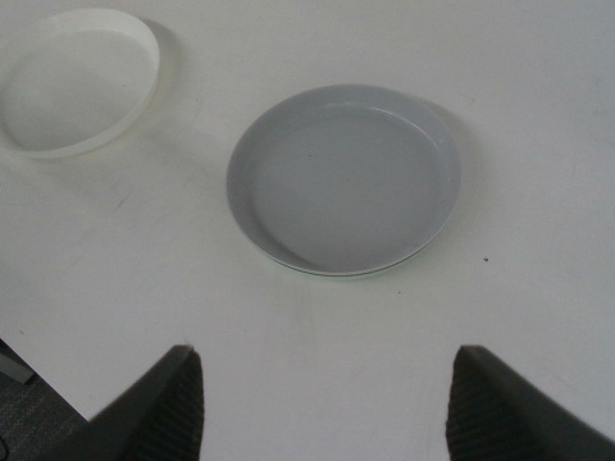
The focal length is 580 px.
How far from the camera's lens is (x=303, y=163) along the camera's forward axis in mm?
483

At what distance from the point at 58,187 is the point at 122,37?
17.8cm

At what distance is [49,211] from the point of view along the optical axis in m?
0.493

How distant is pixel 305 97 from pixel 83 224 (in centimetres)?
21.7

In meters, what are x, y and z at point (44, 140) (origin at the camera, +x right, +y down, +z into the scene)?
(-0.242, -0.083, 0.531)

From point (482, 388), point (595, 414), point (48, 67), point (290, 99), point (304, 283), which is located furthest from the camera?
point (48, 67)

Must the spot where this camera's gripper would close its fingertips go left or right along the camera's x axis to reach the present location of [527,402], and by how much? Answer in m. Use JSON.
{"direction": "right", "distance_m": 0.030}

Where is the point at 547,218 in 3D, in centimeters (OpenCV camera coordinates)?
(17.9, -0.9, 43.7)

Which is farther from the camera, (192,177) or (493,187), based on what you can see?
(192,177)

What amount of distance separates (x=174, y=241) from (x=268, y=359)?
0.416 ft

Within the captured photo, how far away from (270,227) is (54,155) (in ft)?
0.687

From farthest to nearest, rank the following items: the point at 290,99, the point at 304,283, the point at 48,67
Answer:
the point at 48,67 > the point at 290,99 > the point at 304,283

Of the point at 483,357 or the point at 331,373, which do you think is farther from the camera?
the point at 331,373

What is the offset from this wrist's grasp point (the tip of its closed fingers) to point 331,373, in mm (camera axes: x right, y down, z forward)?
(12, 66, 278)

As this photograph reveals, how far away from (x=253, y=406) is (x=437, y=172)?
22.8cm

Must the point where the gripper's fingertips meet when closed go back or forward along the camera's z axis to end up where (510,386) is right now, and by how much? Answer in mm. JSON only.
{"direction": "back", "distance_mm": 23}

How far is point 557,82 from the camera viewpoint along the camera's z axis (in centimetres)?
49.5

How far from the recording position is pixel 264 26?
0.569m

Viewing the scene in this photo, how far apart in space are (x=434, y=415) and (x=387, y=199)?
16.6 centimetres

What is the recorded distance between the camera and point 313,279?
0.433 meters

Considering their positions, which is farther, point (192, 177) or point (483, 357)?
point (192, 177)

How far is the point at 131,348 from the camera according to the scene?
422 millimetres

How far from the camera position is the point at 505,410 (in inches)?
3.57

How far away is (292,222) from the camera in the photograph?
45.6cm

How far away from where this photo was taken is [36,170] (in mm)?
517

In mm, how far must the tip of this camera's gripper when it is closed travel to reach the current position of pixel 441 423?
282

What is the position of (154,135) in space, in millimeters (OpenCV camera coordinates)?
(-138, -86, 520)
